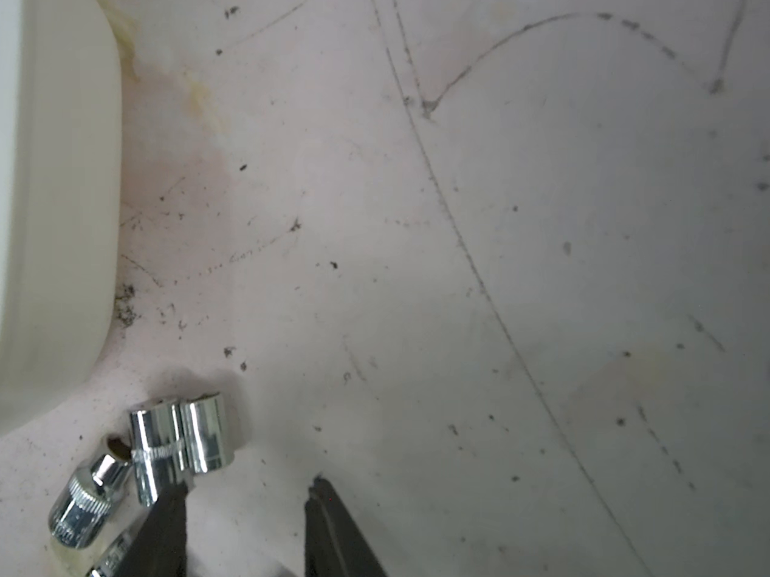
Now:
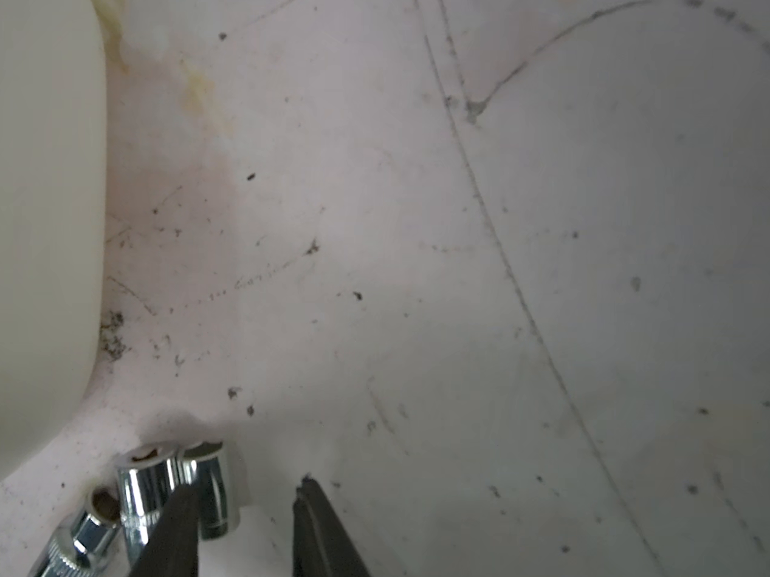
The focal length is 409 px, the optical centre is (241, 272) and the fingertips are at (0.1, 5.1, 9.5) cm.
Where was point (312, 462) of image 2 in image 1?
[297, 409]
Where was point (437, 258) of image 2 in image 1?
[400, 231]
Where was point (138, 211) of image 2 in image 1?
[148, 199]
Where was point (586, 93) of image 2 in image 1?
[521, 91]
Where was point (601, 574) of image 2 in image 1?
[547, 499]
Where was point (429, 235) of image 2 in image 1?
[393, 212]
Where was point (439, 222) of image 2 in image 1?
[401, 201]
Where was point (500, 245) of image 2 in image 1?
[452, 219]
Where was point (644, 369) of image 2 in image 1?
[576, 320]
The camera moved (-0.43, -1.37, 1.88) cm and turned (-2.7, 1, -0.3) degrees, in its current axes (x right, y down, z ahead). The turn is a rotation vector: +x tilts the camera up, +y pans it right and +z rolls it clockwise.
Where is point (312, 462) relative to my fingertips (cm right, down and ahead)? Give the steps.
Same point in image 1: (297, 409)
Lens distortion: small
With the camera's turn undone = (297, 409) rotated by (2.7, -1, 0.3) degrees = (288, 388)
Disparity in y = 388 - 462 = -74 px
Pixels from centre = 388 - 272 = 116 px
Depth = (focal length · move down - pixels from centre · move ahead) / disparity = (409 · (-1.37) - 116 · 1.88) / (-74) = (-560.33 - 218.08) / (-74) = -778.41 / (-74) = 10.5 cm
Right of the camera ≈ 1.8 cm
Down from the camera ≈ 4.6 cm
From the fingertips = (right, down, depth) - fingertips = (1.8, 4.6, 10.5) - (0.1, 5.1, 9.5) = (1.7, -0.5, 1.0) cm
If I closed now, would that point be between the fingertips? maybe
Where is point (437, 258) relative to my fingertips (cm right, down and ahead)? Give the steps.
Same point in image 1: (400, 231)
Lens distortion: small
With the camera's turn undone = (400, 231) rotated by (2.7, -1, 0.3) degrees = (393, 213)
Disparity in y = 213 - 258 = -45 px
Pixels from centre = 213 - 272 = -59 px
Depth = (focal length · move down - pixels from centre · move ahead) / disparity = (409 · (-1.37) - (-59) · 1.88) / (-45) = (-560.33 - (-110.92)) / (-45) = -449.41 / (-45) = 10.0 cm
Right of the camera = (x - centre x) · depth / focal length = (437 - 241) · 10.0 / 409 = 4.8 cm
Down from the camera = (y - centre y) · depth / focal length = (258 - 272) · 10.0 / 409 = -0.3 cm
From the fingertips = (right, down, depth) - fingertips = (4.8, -0.3, 10.0) - (0.1, 5.1, 9.5) = (4.7, -5.4, 0.5) cm
If I closed now, would that point be between the fingertips? no
